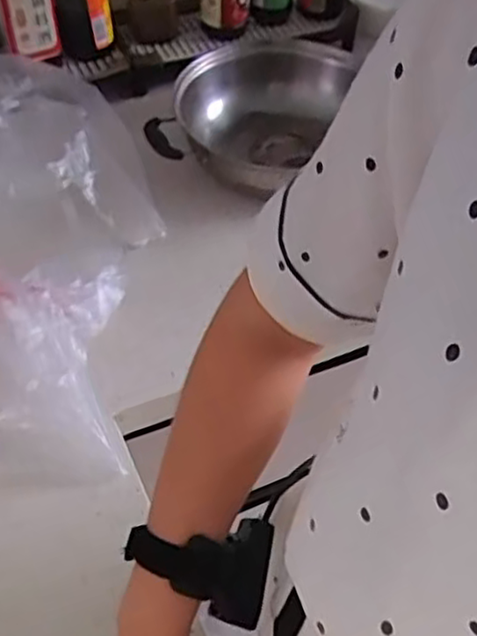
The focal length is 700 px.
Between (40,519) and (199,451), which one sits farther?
(40,519)

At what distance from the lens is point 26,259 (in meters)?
0.68

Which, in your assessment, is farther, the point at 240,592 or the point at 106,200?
the point at 106,200

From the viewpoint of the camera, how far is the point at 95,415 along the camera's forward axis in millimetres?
612

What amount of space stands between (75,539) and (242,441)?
23.0cm

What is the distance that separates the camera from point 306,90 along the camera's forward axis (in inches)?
34.58

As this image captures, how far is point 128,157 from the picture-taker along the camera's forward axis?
31.13 inches

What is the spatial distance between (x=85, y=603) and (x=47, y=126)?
49.8 centimetres

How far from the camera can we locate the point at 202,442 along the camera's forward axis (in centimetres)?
41.5

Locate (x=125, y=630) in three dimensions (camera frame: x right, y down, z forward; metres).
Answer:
(-0.071, 0.195, 0.430)

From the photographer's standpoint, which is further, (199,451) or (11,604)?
(11,604)

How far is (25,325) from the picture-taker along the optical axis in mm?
617

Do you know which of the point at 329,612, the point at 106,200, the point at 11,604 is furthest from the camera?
the point at 106,200

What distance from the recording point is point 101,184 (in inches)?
29.32

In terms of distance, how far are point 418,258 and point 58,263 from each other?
512 millimetres

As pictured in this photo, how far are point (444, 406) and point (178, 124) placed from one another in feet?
2.17

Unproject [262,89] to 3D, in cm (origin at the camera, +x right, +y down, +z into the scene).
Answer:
(3.0, -28.6, 89.4)

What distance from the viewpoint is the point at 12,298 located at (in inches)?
24.36

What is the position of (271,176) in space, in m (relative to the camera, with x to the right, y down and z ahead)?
(0.035, -0.152, 0.763)

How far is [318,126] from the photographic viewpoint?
89.4 centimetres

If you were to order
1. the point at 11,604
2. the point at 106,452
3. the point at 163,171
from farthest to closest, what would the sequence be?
the point at 163,171 > the point at 106,452 > the point at 11,604

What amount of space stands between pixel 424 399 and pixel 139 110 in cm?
78.4

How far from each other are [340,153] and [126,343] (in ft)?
1.43
